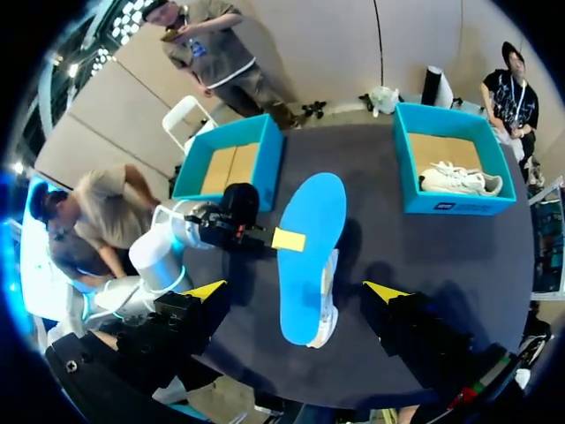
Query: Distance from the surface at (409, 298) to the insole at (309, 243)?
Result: approximately 16.2 cm
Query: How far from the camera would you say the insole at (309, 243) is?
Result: approximately 23.8 cm
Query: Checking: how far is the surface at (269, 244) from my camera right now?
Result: approximately 23.6 cm
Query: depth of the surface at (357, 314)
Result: approximately 43.2 cm
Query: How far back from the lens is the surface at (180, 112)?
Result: approximately 136.0 cm
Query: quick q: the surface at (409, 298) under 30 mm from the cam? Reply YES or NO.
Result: NO
